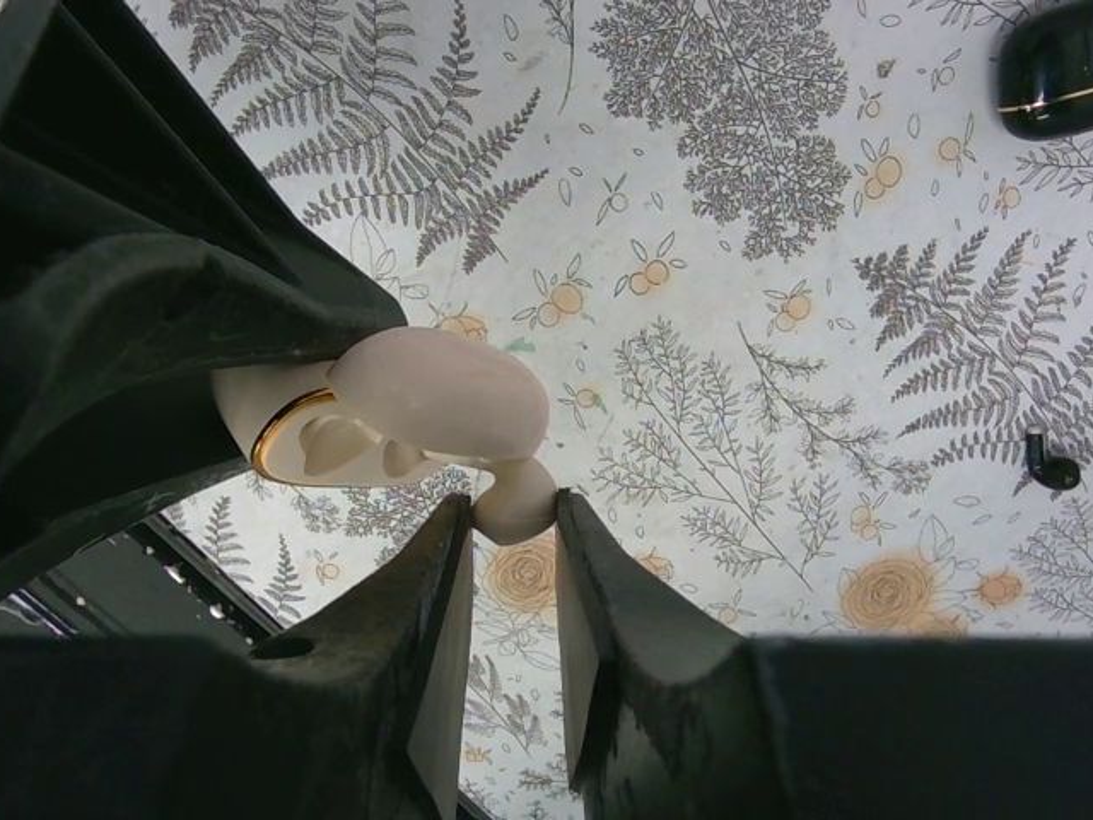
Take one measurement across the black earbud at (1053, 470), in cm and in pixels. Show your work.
Real size ≈ 2.6 cm
Edges: (1027, 443), (1071, 488)
Apparent size = √((1071 − 1027)² + (488 − 443)²) = 63 px
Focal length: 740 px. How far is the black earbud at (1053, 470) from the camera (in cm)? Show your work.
Distance from the camera = focal length × real size ÷ apparent size = 740 × 2.6 ÷ 63 = 30.5 cm
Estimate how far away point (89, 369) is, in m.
0.065
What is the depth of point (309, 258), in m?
0.133
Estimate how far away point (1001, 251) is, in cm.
29.5
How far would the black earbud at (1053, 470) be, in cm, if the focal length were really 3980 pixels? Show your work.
Distance from the camera = focal length × real size ÷ apparent size = 3980 × 2.6 ÷ 63 = 164.3 cm
